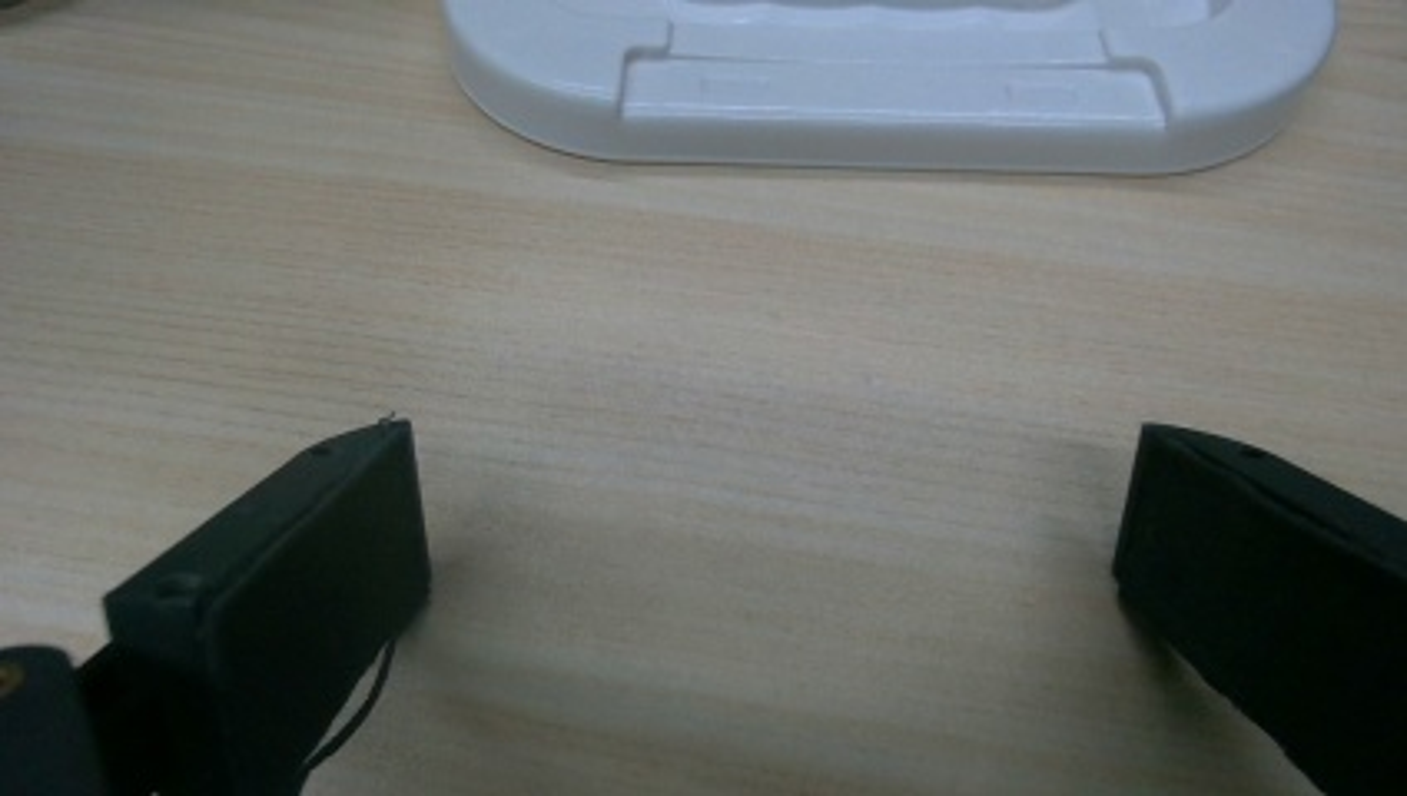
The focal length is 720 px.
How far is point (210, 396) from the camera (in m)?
0.110
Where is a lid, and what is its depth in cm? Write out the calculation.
Location: (897, 74)
Edge pixels: (462, 87), (1305, 87)
Size in pixels = 1305 - 462 = 843 px
Actual size: about 14.9 cm
Distance from the camera = focal length * actual size / size in pixels = 720 * 14.9 / 843 = 12.7 cm
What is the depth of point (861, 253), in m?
0.122
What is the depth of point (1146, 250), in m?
0.122
